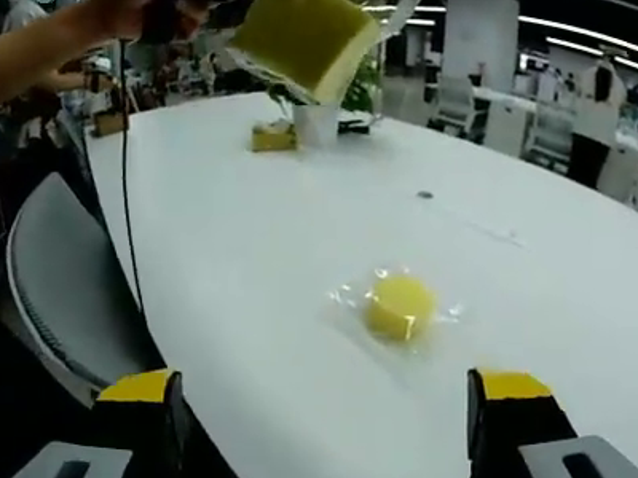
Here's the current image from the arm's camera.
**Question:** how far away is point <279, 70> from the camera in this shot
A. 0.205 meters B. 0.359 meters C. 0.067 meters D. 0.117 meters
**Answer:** A

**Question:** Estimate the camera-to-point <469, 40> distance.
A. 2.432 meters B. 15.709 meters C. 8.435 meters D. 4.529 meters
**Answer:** D

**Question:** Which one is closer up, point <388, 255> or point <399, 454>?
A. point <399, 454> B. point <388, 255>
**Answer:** A

